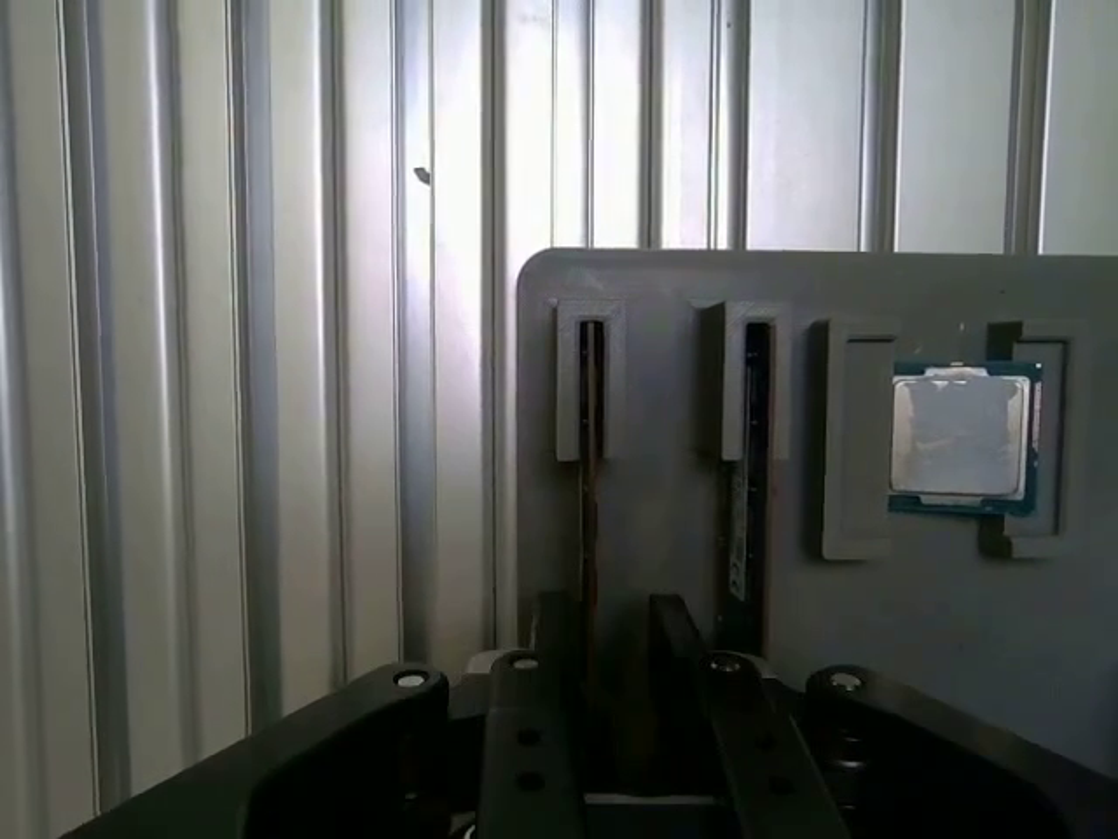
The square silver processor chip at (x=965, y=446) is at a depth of 16.5 centimeters.
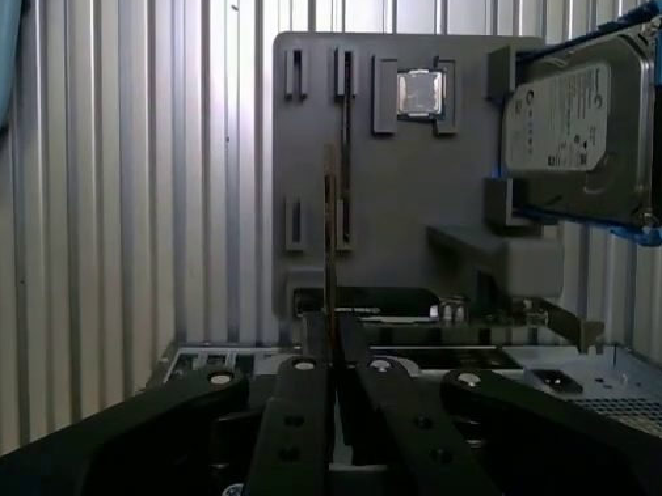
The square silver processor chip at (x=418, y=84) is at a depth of 37.6 centimeters.
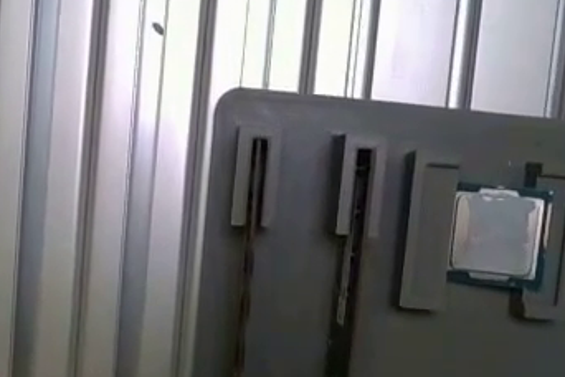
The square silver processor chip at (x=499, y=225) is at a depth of 23.9 centimeters.
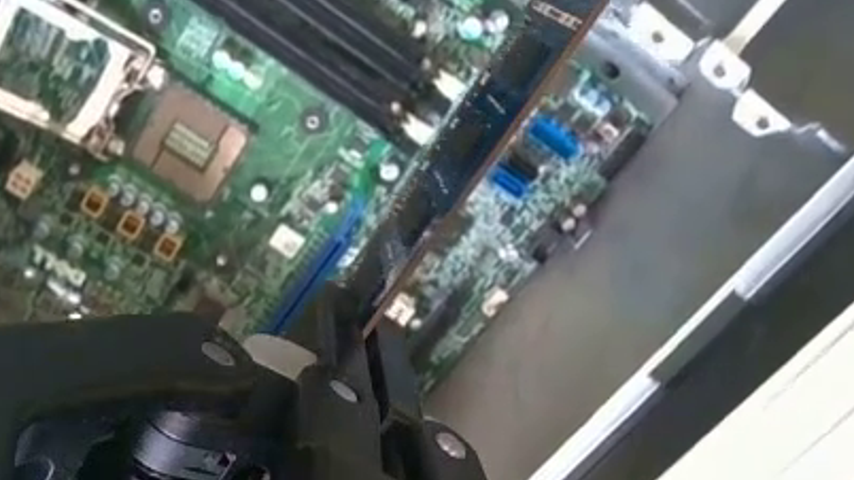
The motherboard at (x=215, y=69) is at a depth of 34.4 centimeters.
